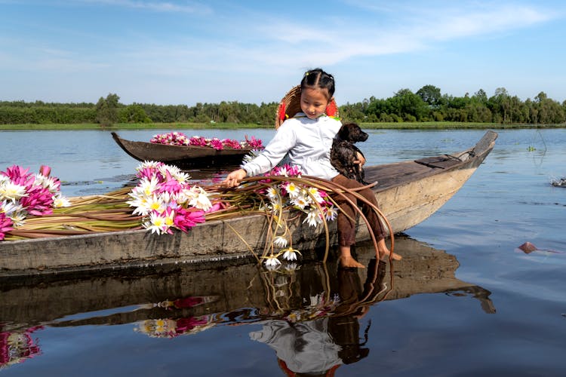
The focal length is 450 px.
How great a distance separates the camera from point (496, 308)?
2.86 m

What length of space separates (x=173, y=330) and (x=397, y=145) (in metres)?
23.7

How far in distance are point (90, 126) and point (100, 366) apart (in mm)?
77636

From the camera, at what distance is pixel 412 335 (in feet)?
8.09

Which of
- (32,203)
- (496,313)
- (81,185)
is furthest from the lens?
(81,185)

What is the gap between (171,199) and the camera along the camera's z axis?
358 cm

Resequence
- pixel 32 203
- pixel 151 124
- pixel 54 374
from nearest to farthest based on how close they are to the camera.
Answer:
pixel 54 374, pixel 32 203, pixel 151 124

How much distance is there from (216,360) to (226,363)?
2.5 inches

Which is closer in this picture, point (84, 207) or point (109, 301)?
point (109, 301)

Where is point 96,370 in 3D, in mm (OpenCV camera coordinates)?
(-904, 885, 2162)

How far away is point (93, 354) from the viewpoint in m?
2.32

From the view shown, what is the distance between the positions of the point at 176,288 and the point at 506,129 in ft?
160

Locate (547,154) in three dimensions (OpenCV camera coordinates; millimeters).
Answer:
(9450, -1200, 15898)

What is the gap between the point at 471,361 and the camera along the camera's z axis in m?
2.18

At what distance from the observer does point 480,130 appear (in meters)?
45.2

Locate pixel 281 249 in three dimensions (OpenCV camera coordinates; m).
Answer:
(-0.01, 0.53, 3.83)

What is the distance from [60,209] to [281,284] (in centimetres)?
209

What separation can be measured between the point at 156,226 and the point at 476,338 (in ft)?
7.65

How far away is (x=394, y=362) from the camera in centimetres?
218

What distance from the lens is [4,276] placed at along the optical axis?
3.42m

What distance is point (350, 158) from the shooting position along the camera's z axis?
13.2 feet

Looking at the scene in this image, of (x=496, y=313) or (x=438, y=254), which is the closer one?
(x=496, y=313)
